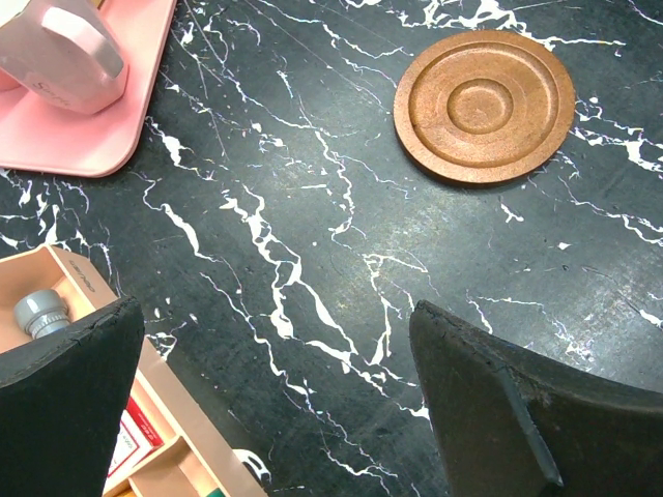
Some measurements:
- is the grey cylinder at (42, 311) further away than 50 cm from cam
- no
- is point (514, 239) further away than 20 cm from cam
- yes
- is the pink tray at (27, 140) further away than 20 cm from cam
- yes
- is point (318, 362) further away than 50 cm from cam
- no
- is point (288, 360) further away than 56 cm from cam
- no
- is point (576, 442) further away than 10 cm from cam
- no
